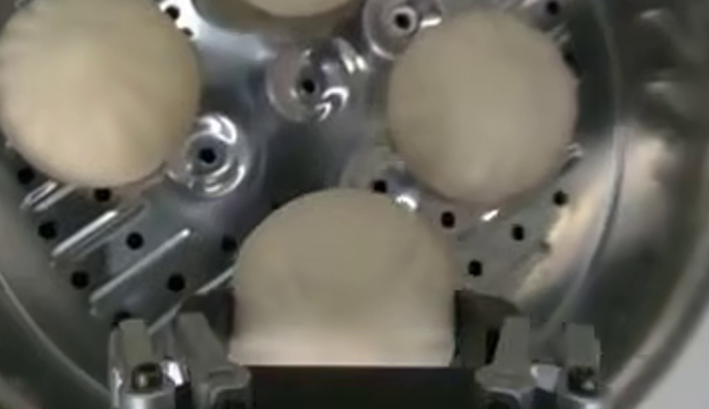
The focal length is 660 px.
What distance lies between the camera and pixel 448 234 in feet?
0.92

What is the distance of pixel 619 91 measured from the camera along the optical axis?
0.26 m

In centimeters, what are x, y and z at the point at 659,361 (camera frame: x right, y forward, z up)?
(9.3, 21.3, -4.8)

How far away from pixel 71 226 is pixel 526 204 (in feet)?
0.61

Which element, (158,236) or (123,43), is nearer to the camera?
(123,43)

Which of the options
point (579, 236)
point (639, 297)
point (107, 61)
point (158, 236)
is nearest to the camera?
point (107, 61)

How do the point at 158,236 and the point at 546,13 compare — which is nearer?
the point at 158,236

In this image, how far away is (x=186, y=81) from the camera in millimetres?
232

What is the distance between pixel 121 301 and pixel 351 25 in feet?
0.48

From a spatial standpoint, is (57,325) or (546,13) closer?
(57,325)

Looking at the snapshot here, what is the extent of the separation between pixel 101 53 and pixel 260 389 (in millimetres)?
124

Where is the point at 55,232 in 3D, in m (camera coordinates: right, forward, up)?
(-0.118, 0.253, -0.011)

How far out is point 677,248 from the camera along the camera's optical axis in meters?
0.23

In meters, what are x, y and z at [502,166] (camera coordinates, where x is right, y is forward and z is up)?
(0.054, 0.248, 0.015)

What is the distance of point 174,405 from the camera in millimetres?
149

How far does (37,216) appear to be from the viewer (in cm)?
25.1

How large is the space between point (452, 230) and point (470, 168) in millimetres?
38

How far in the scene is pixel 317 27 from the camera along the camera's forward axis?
0.898 ft

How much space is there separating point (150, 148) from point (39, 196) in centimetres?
6.0

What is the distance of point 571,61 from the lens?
0.930 ft

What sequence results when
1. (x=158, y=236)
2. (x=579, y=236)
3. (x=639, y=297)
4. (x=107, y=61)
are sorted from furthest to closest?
(x=579, y=236)
(x=158, y=236)
(x=639, y=297)
(x=107, y=61)

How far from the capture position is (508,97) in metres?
0.24

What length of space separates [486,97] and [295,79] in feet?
0.26
